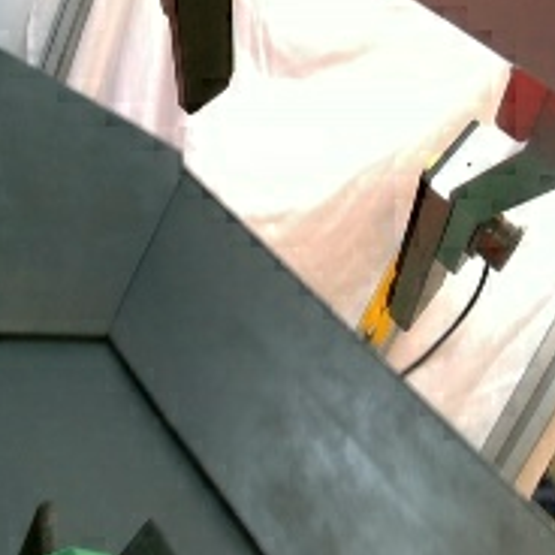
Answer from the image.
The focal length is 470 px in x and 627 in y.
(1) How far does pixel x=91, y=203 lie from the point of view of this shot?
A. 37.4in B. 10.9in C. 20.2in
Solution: C
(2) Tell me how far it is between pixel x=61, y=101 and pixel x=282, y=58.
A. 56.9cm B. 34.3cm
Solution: B
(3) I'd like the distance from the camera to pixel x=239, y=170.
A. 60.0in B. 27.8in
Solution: B
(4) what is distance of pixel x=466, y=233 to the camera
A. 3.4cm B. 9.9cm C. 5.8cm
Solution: B
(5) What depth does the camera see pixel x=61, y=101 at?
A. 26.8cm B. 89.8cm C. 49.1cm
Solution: C
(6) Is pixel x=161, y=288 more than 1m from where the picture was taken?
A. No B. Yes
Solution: A
